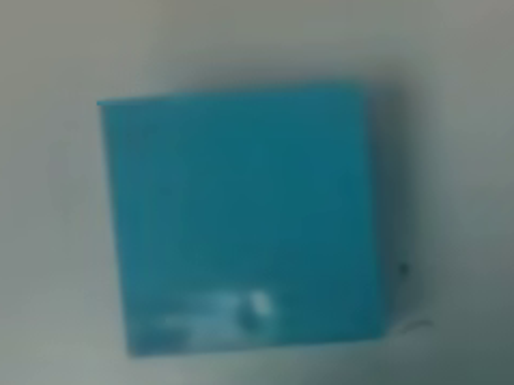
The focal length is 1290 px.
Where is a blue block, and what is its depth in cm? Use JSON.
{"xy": [244, 194], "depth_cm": 19.1}
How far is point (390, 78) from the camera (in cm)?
22.9
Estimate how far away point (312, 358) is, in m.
0.23
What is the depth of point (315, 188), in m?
0.19
